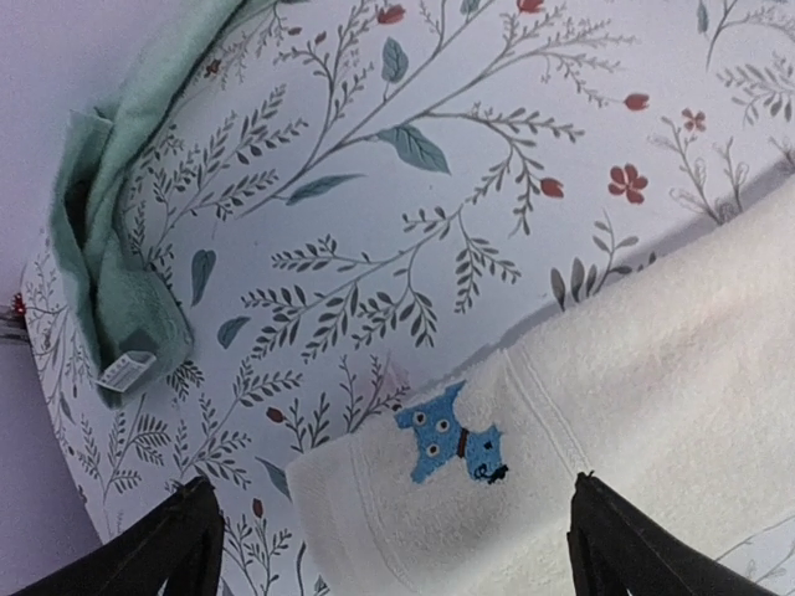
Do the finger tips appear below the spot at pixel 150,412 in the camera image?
Yes.
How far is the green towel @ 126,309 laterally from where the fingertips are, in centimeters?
15.5 centimeters to the left.
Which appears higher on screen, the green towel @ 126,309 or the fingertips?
The green towel @ 126,309.
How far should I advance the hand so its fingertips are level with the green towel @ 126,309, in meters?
0.123 meters.
